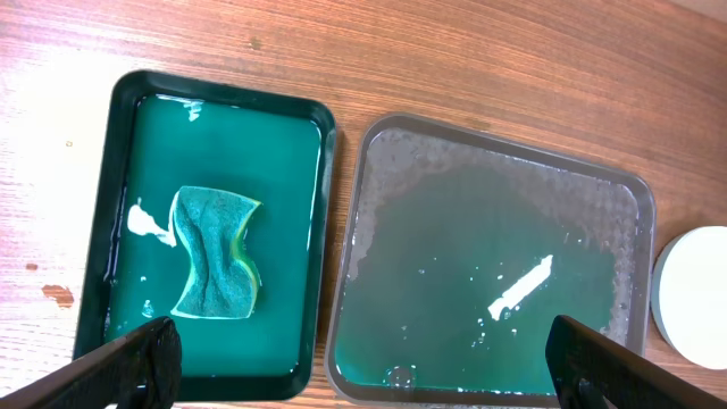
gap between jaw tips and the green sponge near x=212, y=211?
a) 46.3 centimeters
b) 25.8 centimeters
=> b)
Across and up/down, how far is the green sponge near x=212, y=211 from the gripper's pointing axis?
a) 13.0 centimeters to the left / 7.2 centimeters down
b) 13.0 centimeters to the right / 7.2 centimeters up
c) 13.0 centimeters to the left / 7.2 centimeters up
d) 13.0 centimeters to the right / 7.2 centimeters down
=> a)
